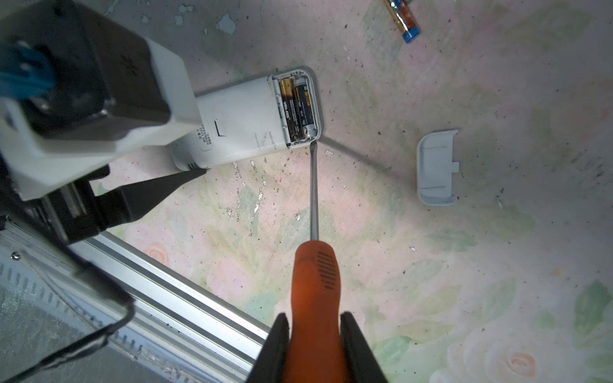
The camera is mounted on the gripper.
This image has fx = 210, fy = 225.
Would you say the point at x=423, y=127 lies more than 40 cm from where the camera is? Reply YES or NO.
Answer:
NO
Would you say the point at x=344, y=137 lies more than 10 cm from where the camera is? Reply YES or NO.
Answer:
YES
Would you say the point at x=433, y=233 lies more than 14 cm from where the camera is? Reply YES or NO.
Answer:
YES
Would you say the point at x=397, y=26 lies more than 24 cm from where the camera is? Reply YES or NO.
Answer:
NO
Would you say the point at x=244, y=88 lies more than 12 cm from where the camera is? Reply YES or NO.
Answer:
YES
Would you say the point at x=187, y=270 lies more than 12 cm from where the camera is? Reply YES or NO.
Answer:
YES
